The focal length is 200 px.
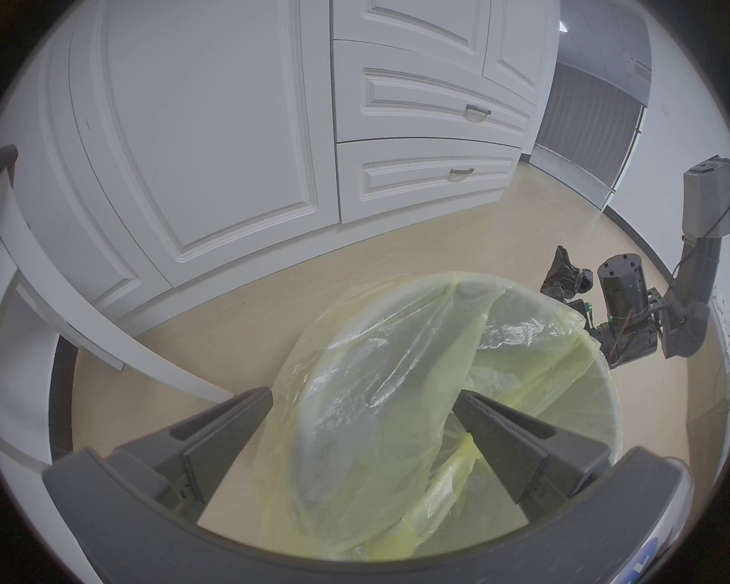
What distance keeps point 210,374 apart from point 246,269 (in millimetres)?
238

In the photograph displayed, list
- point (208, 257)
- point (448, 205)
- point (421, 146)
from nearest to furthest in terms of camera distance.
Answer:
point (208, 257), point (421, 146), point (448, 205)

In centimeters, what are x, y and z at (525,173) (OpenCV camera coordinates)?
(131.4, -96.6, 121.8)

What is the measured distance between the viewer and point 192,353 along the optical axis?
0.328 meters

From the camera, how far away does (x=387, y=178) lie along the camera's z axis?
42.5cm

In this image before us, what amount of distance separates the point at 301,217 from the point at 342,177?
119 mm

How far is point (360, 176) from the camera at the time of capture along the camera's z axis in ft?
1.287

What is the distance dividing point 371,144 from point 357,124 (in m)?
0.051

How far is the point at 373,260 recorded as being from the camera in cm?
50.2

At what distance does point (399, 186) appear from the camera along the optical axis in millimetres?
460

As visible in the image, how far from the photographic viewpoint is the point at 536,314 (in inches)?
5.25

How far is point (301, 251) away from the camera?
18.48 inches

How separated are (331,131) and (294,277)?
1.049 feet

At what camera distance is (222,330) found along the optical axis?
36.8cm

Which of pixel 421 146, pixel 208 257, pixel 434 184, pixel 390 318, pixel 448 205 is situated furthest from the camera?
pixel 448 205

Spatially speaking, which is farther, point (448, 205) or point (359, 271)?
point (448, 205)

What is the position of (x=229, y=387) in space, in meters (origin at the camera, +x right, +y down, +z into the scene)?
(-0.245, 0.173, 0.298)

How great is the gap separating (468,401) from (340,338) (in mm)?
72

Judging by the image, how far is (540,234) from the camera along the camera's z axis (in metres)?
0.648

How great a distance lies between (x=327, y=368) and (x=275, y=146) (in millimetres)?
350

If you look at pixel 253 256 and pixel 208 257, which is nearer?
pixel 208 257

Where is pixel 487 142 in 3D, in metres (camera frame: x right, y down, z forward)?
(0.380, -0.463, 0.474)
